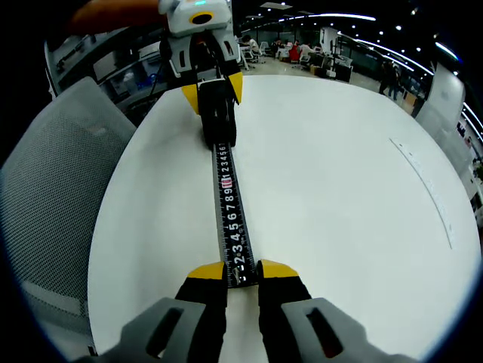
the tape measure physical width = 2.4cm
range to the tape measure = 12.6cm
